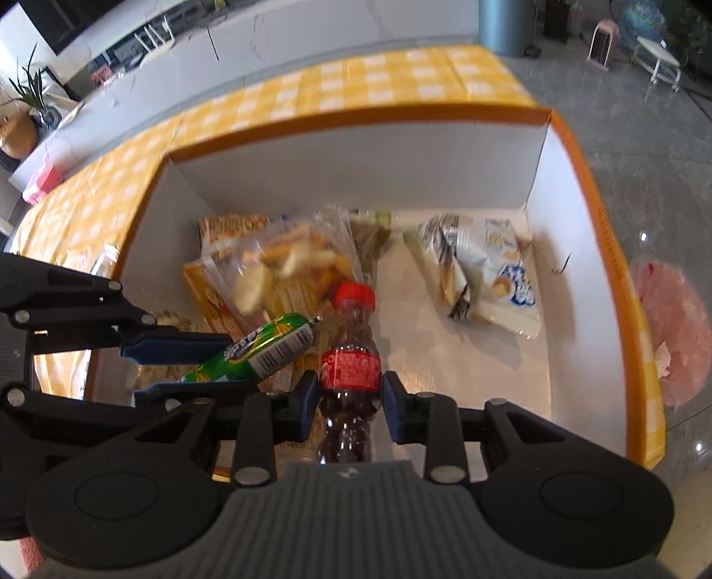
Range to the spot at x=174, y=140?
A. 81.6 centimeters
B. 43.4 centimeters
B

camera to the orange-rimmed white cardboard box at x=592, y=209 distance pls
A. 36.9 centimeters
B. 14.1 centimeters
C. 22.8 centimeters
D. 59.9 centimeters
B

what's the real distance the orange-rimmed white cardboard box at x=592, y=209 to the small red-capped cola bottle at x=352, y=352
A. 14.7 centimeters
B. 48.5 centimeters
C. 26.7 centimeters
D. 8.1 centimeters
A

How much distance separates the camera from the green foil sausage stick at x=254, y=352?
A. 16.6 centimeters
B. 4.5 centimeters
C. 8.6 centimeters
A

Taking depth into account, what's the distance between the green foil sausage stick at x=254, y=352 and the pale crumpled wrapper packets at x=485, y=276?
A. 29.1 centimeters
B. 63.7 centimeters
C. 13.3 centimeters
C

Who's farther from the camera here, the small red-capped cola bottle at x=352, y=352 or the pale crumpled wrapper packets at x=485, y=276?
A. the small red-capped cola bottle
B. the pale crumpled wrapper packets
B

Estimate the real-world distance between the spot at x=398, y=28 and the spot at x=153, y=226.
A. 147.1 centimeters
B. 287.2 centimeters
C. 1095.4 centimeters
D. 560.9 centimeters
A

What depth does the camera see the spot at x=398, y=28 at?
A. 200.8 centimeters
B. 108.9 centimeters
B

